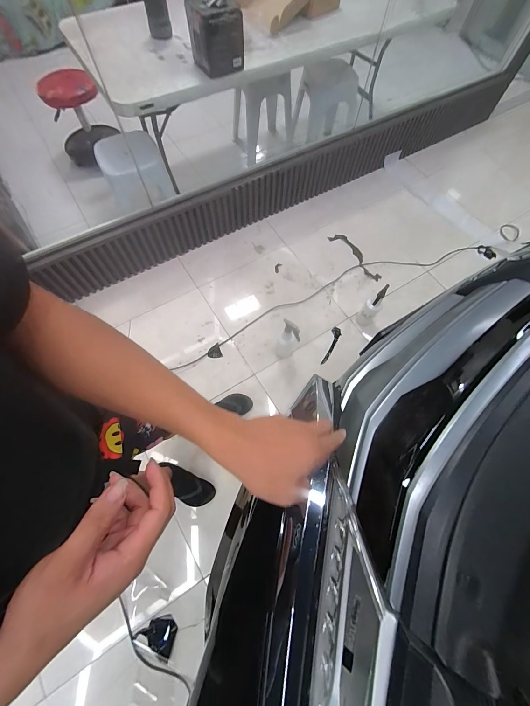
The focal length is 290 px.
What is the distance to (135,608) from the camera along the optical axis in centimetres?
104.0

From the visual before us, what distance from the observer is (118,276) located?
5.032ft

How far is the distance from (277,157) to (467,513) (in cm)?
183.1

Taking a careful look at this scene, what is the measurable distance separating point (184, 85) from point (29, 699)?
2226 millimetres

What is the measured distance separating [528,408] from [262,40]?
66.03 inches

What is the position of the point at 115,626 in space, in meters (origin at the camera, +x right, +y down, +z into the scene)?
(-0.548, 1.002, 1.042)

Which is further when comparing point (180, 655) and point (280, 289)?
point (280, 289)

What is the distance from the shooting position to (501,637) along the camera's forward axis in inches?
9.38

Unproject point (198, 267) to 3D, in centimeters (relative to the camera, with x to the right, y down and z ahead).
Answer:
(-38.2, -49.2, 163.8)

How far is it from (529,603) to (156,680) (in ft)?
4.296

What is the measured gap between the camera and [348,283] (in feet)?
5.329

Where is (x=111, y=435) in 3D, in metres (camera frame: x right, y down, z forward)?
(-0.266, 0.142, 0.493)

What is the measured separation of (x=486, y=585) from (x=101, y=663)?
1.397 metres

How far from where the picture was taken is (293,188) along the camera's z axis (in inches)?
70.79

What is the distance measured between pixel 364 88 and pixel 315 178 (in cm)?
63.3

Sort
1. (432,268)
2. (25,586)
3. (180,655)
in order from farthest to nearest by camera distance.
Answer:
1. (432,268)
2. (180,655)
3. (25,586)

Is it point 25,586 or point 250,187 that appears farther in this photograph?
point 250,187

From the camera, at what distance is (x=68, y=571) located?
0.669 ft

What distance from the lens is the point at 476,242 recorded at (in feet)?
5.720

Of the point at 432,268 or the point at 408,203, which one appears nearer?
the point at 432,268

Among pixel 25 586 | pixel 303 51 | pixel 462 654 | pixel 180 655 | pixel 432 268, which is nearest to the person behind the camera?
pixel 25 586

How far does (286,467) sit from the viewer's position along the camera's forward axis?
11.87 inches

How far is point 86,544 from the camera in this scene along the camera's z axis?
0.215m
